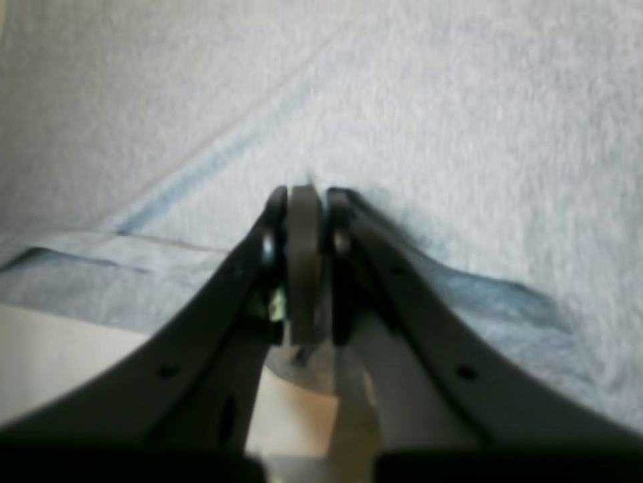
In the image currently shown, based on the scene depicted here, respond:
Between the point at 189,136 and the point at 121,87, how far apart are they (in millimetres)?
110

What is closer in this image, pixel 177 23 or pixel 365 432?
pixel 365 432

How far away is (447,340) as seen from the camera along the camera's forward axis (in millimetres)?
65

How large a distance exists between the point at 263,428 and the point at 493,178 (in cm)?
20.9

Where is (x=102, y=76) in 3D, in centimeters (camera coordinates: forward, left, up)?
(36.5, 22.1, 16.6)

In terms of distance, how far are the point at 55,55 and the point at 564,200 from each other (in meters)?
0.506

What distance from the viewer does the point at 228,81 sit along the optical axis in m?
0.305

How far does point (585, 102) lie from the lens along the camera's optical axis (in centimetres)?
20.8

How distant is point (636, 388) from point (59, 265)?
0.420 meters

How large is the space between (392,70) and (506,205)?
12.1 cm

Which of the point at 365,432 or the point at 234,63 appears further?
the point at 234,63

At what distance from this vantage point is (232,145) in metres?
0.289

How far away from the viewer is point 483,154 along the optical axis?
0.222m

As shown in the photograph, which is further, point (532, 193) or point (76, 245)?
point (76, 245)

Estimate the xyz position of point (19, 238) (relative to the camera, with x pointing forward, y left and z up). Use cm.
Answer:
(35.4, 29.6, 0.3)

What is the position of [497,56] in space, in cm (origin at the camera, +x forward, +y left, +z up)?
(23.0, -11.0, 11.5)

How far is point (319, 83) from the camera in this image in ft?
0.896

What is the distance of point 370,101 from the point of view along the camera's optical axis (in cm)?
25.6

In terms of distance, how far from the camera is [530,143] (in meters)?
0.214

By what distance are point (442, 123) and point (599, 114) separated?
0.083 m

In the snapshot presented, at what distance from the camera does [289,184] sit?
0.264 metres
